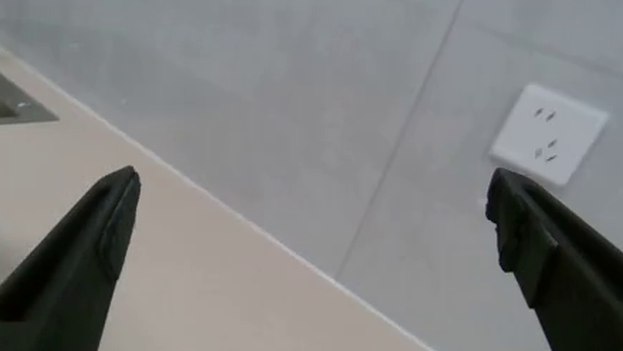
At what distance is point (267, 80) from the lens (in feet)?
2.38

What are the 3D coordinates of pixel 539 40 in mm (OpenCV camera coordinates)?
(247, -146, 519)

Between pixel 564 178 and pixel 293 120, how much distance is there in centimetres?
37.1

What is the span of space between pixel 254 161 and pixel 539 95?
431mm

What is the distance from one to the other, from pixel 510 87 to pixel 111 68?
75.4cm

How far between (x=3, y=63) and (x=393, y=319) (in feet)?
3.19

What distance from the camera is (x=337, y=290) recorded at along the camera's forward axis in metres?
0.65

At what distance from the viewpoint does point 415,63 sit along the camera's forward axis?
0.60 m

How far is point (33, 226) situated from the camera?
1.859 ft

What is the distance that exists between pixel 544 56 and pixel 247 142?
447mm

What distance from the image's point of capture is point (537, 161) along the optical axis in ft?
1.78

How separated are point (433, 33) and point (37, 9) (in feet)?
2.86

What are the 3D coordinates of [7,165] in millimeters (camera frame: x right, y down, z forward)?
(-457, -15, 665)

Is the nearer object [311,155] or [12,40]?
[311,155]

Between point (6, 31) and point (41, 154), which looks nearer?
point (41, 154)

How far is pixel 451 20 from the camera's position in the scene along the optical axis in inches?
22.18

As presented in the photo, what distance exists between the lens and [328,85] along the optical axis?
2.201 feet

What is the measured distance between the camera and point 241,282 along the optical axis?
0.60 m

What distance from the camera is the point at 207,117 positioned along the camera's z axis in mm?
813

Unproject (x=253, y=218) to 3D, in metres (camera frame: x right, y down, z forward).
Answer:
(-0.096, 0.071, 0.749)

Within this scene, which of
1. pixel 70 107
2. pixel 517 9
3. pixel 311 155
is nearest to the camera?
pixel 517 9

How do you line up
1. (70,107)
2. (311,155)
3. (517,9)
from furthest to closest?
(70,107) > (311,155) > (517,9)

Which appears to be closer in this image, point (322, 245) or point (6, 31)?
point (322, 245)
